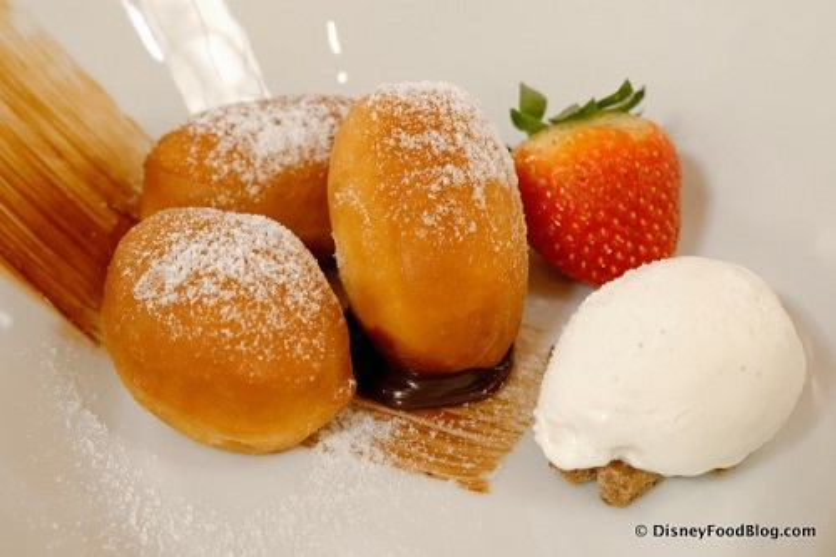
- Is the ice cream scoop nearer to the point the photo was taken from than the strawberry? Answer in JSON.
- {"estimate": true}
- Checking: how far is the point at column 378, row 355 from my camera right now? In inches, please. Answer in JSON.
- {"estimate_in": 11.8}
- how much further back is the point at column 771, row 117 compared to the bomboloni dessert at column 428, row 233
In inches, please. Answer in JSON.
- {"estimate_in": 2.3}
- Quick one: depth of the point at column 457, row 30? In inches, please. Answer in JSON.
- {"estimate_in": 15.2}
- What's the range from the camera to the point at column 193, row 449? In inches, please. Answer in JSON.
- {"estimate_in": 11.5}
